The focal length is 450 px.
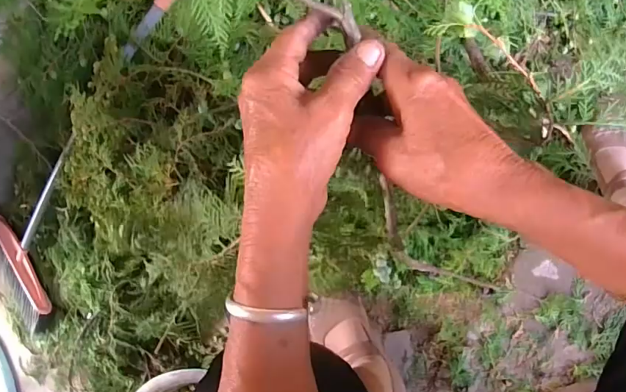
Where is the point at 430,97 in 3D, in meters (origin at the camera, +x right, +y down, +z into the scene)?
(0.063, -0.054, 0.237)

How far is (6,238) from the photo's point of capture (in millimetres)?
933

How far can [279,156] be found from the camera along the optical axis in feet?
0.790

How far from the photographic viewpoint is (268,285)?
248 mm

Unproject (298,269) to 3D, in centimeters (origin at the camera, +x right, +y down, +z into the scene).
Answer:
(-0.9, 4.1, 25.4)

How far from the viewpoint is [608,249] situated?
194mm

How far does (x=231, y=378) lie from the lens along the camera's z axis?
0.820ft

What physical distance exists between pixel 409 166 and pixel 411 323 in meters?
0.516

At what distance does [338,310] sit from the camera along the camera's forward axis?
692mm

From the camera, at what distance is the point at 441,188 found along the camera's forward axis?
231 millimetres

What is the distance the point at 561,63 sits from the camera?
0.635 m

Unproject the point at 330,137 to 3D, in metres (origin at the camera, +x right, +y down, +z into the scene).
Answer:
(0.009, -0.031, 0.244)

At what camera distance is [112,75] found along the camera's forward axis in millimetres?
608

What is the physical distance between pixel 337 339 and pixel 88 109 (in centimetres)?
51.5
